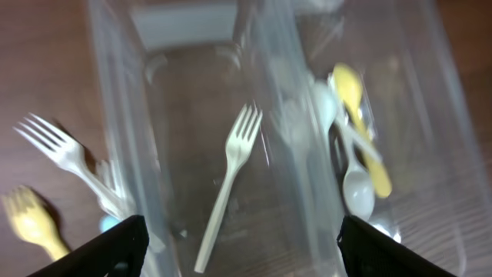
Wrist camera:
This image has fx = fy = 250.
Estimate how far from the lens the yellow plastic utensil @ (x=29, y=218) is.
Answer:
22.1 centimetres
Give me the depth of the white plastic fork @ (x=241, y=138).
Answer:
26.9 centimetres
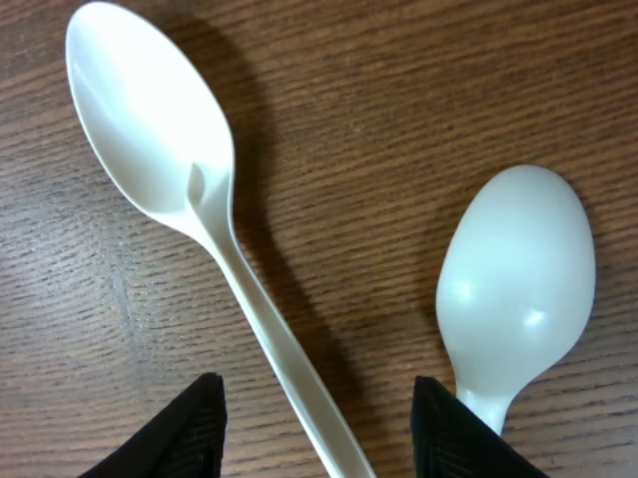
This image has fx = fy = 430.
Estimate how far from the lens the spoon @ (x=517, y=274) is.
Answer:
9.6 centimetres
